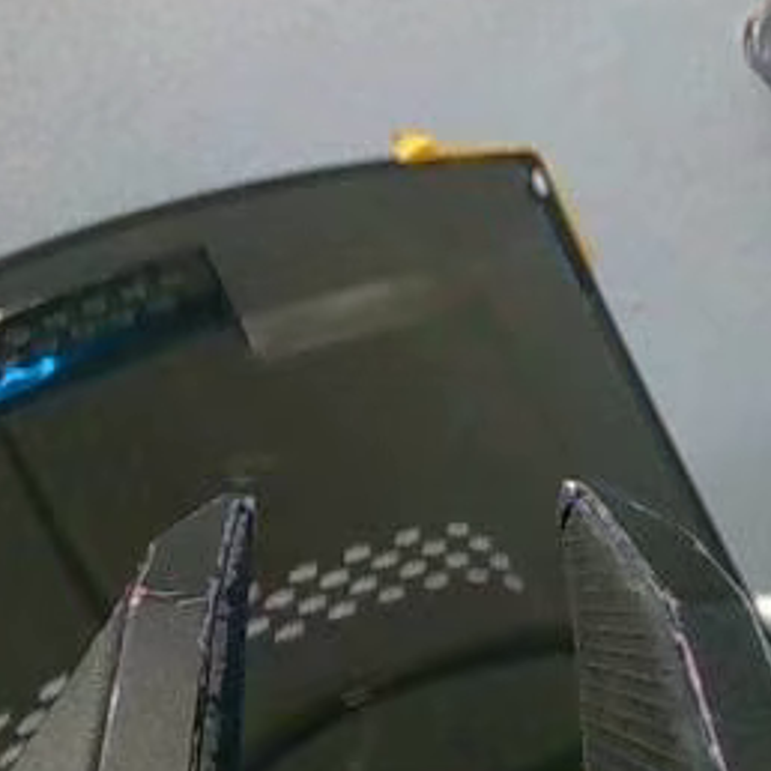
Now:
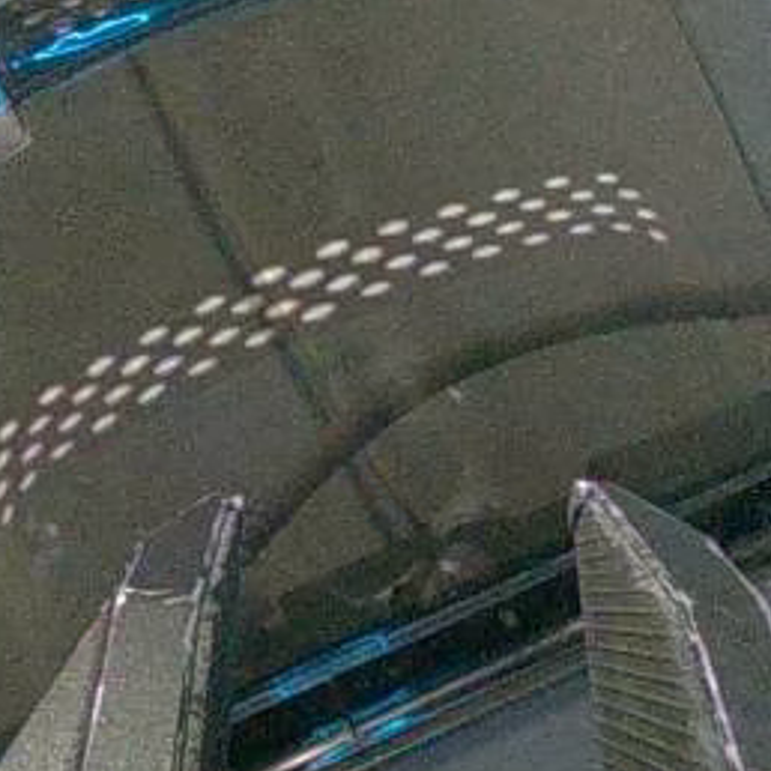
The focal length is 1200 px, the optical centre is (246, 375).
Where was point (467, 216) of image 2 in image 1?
[320, 577]
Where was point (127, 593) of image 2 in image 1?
on the gripper
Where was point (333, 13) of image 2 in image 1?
[171, 384]
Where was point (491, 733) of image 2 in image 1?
out of view
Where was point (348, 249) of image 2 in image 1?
hidden
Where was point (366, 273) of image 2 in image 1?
hidden
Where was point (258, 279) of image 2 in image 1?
hidden
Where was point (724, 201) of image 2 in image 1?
hidden
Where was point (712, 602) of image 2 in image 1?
on the gripper
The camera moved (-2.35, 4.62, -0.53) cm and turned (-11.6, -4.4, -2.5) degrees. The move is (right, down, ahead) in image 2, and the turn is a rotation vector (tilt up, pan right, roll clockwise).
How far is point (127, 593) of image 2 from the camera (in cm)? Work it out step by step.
In image 1: it moves with the camera, so can't triangulate
Estimated depth ≈ 8.9 cm
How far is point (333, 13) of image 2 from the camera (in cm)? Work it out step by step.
In image 1: (171, 384)
Lens distortion: small
Without the rotation = (171, 384) rotated by (11.6, 4.4, 2.5) degrees = (268, 137)
Disparity in y = 137 - 13 = 124 px
Pixels from centre = 137 - 375 = -238 px
Depth = (focal length * move down - pixels from centre * move ahead) / disparity = (1200 * 4.62 - (-238) * (-0.53)) / 124 = (5544 - 126.14) / 124 = 5417.86 / 124 = 43.7 cm
